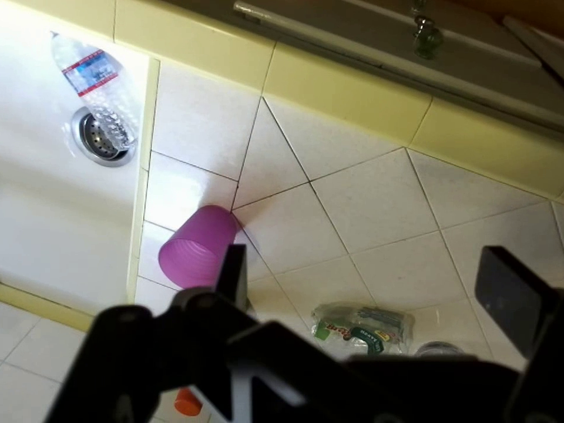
Range to the plastic bottle at column 97, row 74 (inches)? Tell me briefly. Answer: Looks like 22.5 inches.
What is the distance between the camera and the sink at column 17, row 194 (inches)? Tell me briefly. Answer: Roughly 32.2 inches.
How far away from the viewer does point column 513, row 177 sit (inches)? Tell me briefly. Answer: Somewhere near 16.5 inches.
How far is point column 83, row 152 beyond point column 212, row 170 as seen from the camera (inches)? Tell me briefly. Answer: Around 9.9 inches deeper.
Relative to the camera, is point column 33, row 174 nearer than point column 232, row 96? Write 1 for yes and 0 for no. Answer: 0
distance from camera to point column 329, row 232 (inches)? Tell me briefly. Answer: Around 19.9 inches.
